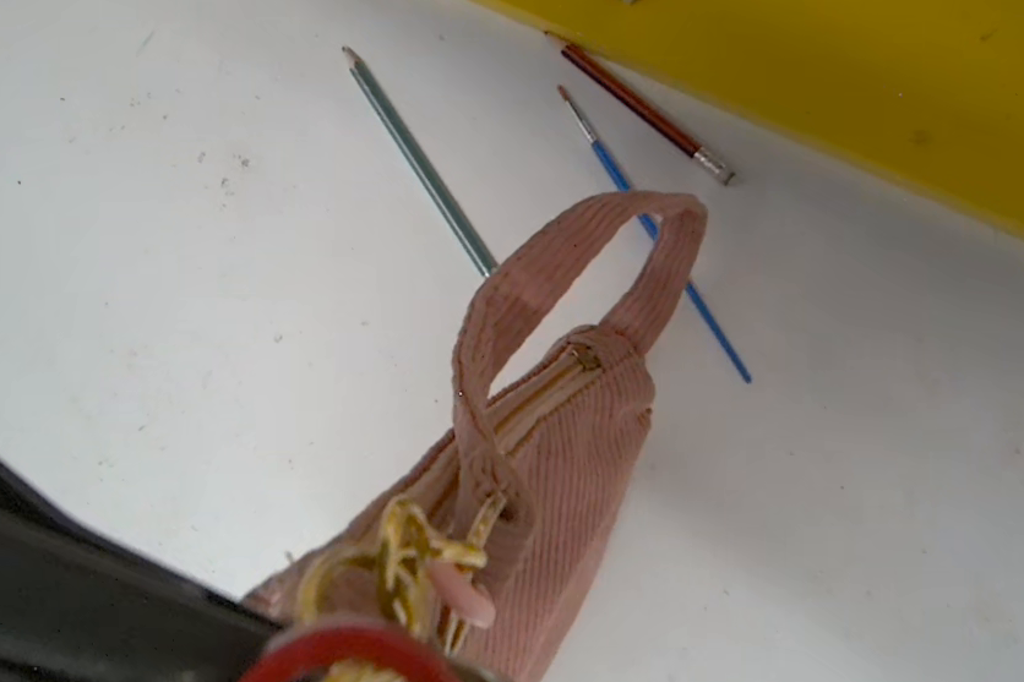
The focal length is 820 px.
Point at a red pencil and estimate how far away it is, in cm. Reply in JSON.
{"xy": [588, 65], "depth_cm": 40.5}
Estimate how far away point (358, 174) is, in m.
0.429
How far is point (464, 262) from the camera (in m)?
0.401
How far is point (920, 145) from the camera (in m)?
0.353
